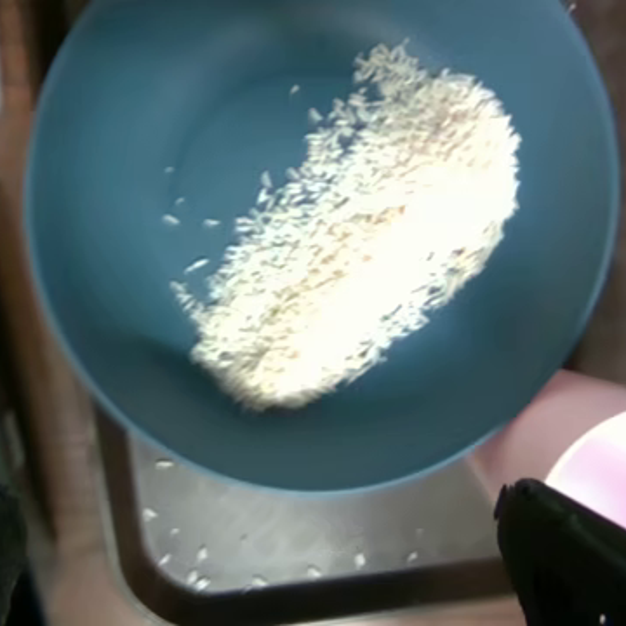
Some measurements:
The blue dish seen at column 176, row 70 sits 164 mm from the gripper's fingertips.
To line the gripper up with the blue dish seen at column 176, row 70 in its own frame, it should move 28 mm left and 62 mm up.
